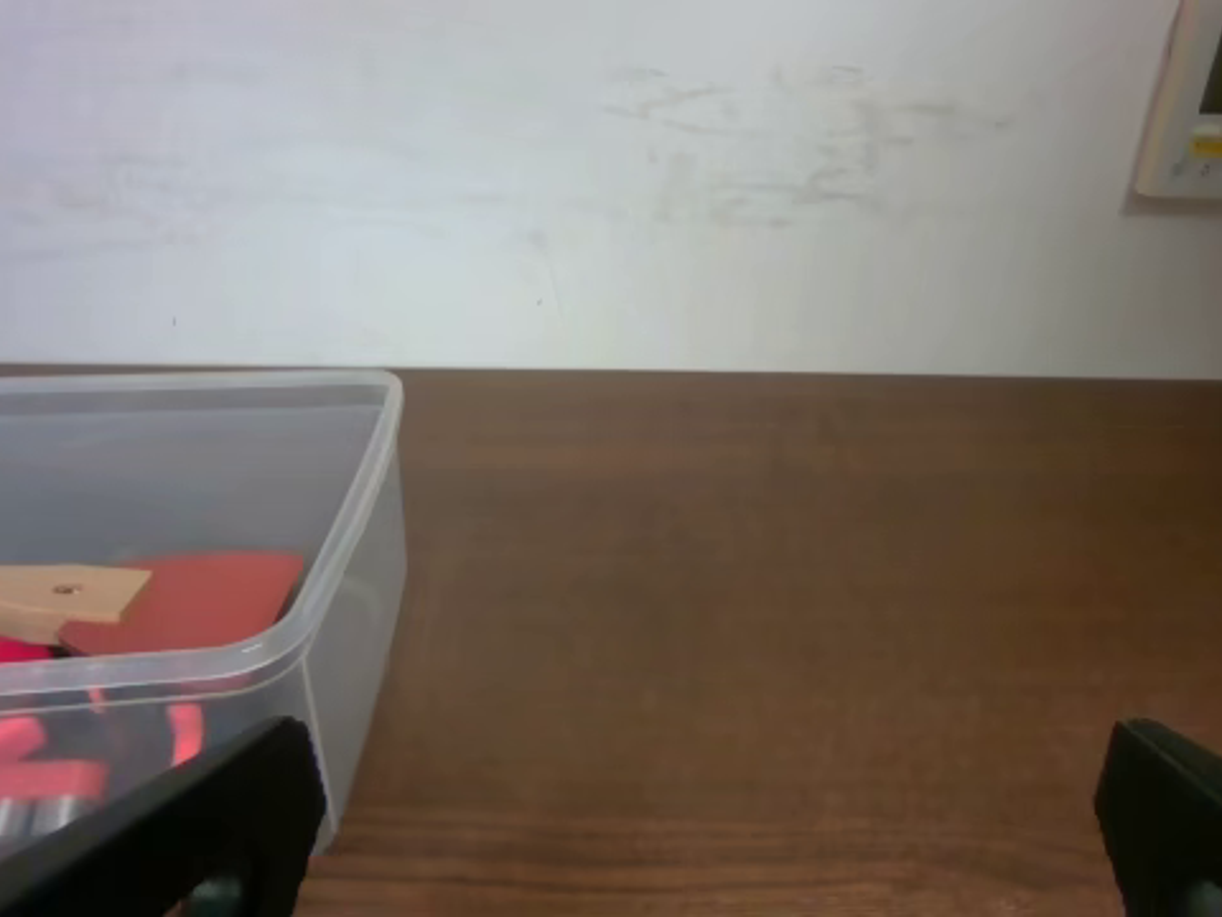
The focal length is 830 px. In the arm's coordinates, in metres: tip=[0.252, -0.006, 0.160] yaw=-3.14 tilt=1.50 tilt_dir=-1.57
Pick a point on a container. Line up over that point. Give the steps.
Container: pixel (75, 469)
Where the gripper would land: below the picture
Gap right in the picture ≈ -0.275 m
Gap up in the picture ≈ 0.243 m
Picture right, in the arm's axes = (cos(yaw), sin(yaw)) = (cos(-3.14), sin(-3.14)) = (-1.000, -0.002)
Picture up, in the arm's axes = (-sin(yaw), cos(yaw)) = (0.002, -1.000)
Move = gap right · picture right + gap up · picture up = -0.275 · (-1.000, -0.002) + 0.243 · (0.002, -1.000) = (0.275, -0.242) m
Target = tip + move = (0.252, -0.006) + (0.275, -0.242) = (0.527, -0.248) m
Distance to move = √(0.275² + (-0.242)²) = 0.366 m
Lined up before moving (within 0.02 m)? 0.366 ≥ 0.02, so no
